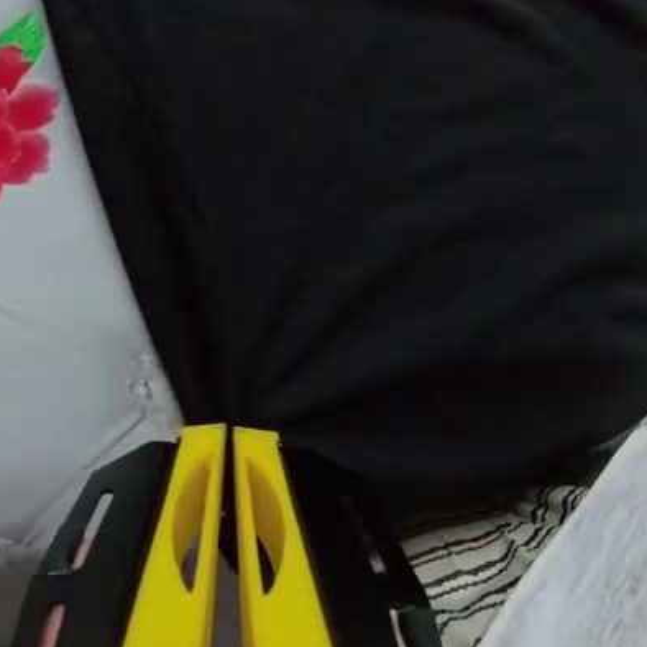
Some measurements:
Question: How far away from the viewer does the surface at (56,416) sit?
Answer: approximately 18.4 centimeters

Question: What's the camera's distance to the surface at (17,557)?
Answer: approximately 18.3 centimeters

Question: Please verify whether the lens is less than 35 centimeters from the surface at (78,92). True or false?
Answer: true

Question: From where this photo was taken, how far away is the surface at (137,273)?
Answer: approximately 19.9 centimeters

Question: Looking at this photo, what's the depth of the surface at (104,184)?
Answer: approximately 19.6 centimeters

